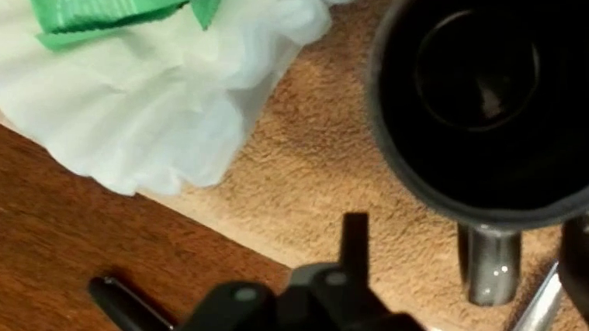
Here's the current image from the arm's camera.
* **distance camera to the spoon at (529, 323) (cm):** 22.5
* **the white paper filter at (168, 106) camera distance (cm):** 22.0
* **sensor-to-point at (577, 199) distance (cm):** 14.0
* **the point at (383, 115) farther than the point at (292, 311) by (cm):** 3.0
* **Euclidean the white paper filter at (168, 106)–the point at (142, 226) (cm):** 6.4
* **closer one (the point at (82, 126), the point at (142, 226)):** point at (82, 126)
